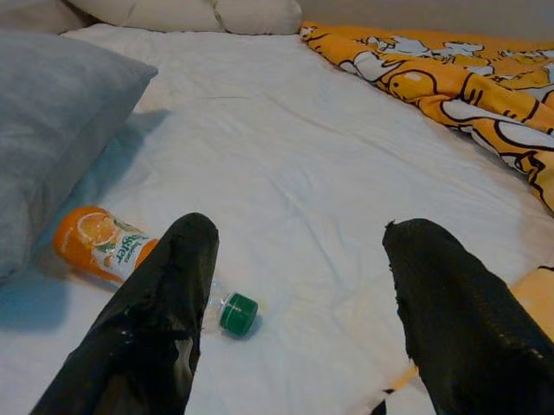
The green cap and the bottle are 5 inches apart.
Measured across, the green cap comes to 1 inch.
